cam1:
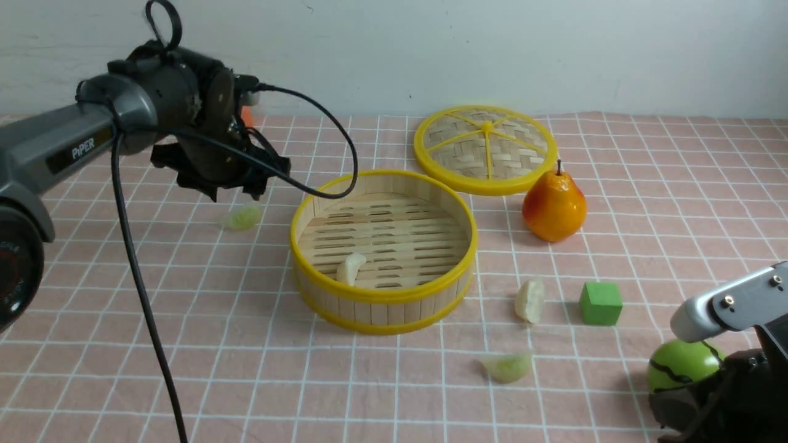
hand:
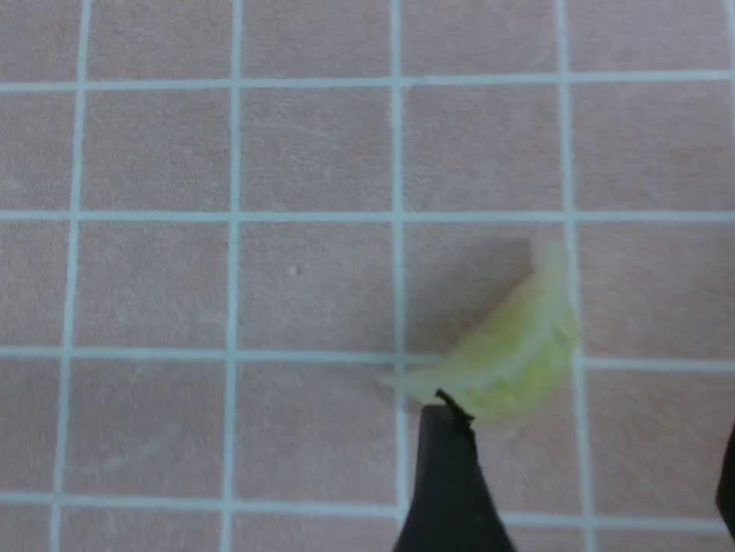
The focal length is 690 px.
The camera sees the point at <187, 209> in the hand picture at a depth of 7.9 in.
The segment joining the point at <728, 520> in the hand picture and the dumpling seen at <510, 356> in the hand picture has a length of 3.0 in.
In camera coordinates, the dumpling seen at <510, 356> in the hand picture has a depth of 7.3 in.
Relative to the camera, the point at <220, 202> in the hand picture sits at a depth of 7.9 in.
